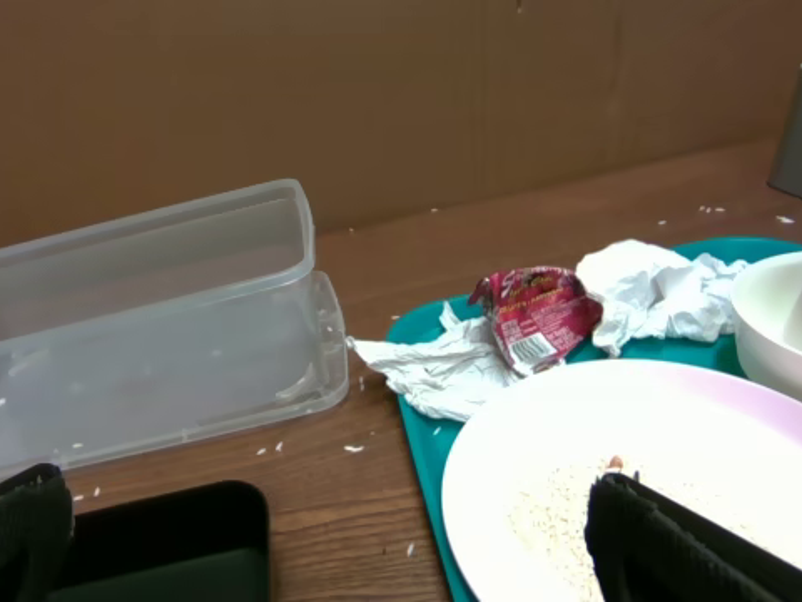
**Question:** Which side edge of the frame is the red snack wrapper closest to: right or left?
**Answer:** right

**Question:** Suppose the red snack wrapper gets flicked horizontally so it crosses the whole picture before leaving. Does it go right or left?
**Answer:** left

